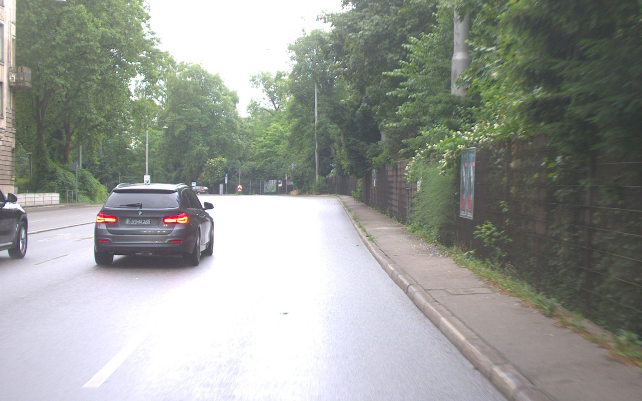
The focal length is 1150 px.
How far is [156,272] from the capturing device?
60.8 ft

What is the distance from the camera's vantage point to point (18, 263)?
2015cm

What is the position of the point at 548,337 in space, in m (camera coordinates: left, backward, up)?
(-2.04, -10.18, -1.24)

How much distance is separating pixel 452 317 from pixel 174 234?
782cm

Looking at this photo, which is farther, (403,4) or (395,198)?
(395,198)

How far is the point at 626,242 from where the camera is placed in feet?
32.3

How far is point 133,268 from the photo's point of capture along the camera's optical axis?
18709 mm

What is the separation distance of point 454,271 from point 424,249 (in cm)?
516

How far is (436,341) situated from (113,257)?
9.69m

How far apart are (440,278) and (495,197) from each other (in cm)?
218

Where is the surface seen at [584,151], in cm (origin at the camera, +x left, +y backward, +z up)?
(-252, -1086, 42)

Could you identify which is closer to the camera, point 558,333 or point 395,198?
point 558,333

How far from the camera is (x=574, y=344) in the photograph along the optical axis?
959 centimetres

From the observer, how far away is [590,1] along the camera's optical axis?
8.60m

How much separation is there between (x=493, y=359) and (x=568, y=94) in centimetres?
319

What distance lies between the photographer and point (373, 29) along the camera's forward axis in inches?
1514

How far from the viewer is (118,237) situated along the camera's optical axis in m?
18.7

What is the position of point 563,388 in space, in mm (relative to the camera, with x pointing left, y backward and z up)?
(-1657, -7770, -1291)

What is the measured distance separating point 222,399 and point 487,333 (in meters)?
3.28

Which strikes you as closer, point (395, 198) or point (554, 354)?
point (554, 354)

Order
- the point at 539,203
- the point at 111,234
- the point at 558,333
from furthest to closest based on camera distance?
the point at 111,234 → the point at 539,203 → the point at 558,333

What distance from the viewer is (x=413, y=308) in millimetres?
13695

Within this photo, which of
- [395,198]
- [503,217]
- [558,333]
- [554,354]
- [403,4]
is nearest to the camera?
[554,354]
